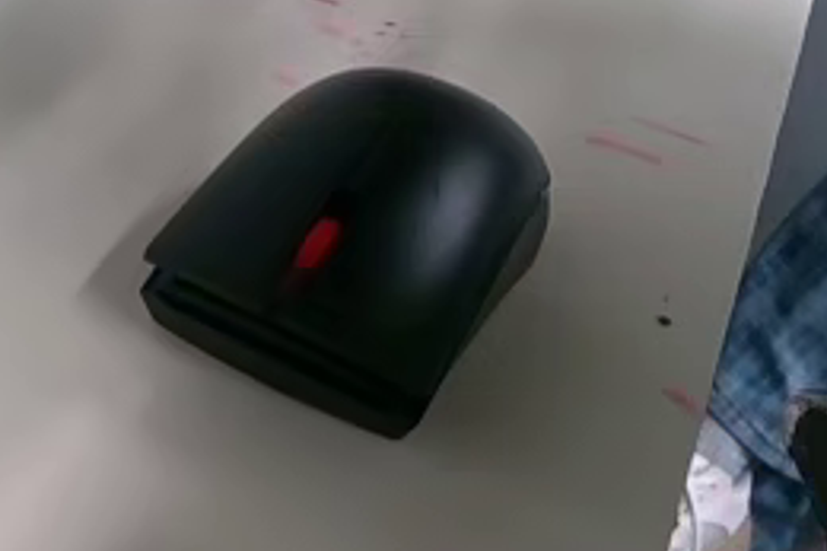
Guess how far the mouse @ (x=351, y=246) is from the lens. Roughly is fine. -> About 23 centimeters
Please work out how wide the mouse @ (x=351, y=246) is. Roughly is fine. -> About 6 centimeters
